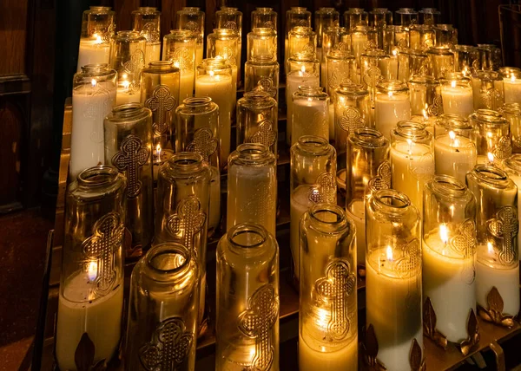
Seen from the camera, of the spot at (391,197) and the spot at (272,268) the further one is the spot at (391,197).
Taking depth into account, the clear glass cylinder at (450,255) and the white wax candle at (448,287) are 41mm apart.
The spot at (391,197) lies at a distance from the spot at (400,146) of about 155mm.
